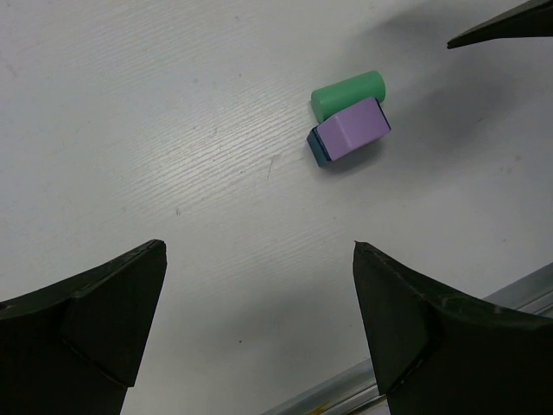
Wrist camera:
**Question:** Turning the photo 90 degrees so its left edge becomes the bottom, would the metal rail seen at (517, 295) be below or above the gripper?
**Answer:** Above.

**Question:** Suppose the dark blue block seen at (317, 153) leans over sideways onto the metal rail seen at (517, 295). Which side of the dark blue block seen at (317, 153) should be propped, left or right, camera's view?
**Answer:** Right.

